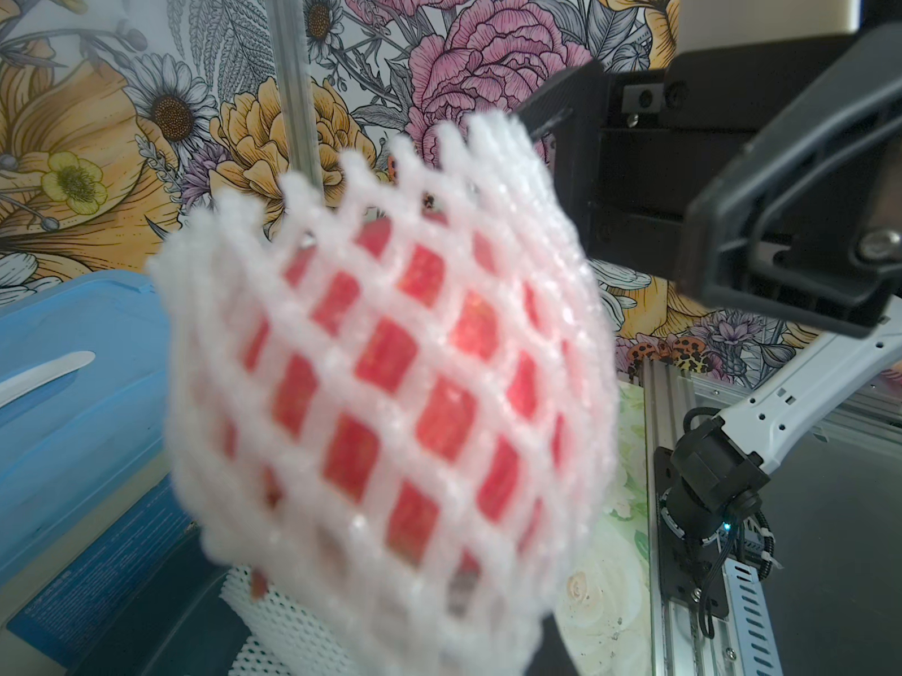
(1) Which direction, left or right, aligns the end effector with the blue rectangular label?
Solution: Left.
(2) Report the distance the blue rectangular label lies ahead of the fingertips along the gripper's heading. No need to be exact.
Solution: 10 centimeters.
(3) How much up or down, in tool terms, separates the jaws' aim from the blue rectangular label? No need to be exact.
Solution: 22 centimeters down.
